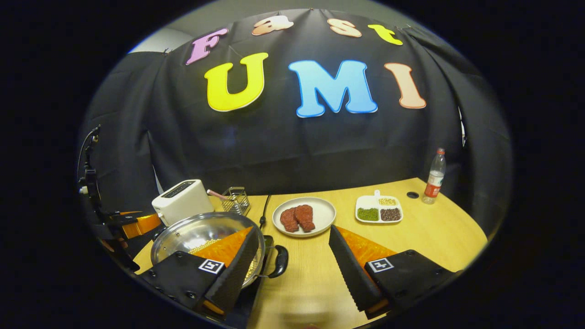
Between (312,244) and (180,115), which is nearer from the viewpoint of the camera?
(312,244)

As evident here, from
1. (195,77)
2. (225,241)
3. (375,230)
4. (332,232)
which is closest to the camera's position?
(225,241)

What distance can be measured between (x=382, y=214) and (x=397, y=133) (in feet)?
1.404

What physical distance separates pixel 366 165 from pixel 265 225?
507 millimetres

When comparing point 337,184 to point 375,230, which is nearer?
point 375,230

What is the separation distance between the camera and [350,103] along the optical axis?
20.77 inches

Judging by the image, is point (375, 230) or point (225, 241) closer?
point (225, 241)

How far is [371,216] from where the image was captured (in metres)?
0.393

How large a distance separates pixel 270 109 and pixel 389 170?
2.057ft

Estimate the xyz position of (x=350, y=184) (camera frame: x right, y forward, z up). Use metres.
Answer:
(0.262, 0.643, -0.089)

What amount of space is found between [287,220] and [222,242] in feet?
1.145

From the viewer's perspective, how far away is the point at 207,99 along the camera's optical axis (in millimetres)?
541

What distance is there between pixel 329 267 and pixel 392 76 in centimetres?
87.4

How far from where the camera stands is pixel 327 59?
0.465m

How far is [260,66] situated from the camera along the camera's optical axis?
48.3 cm

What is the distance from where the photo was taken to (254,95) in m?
0.528

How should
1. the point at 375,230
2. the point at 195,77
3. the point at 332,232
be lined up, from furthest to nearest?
the point at 195,77
the point at 375,230
the point at 332,232

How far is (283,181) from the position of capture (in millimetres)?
673

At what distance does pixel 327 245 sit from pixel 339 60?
0.799m

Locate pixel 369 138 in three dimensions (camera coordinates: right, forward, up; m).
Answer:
(0.329, 0.567, 0.145)

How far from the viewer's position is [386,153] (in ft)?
1.887

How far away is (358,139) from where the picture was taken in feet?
1.884

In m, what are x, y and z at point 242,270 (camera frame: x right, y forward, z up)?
(-0.039, 0.080, -0.088)
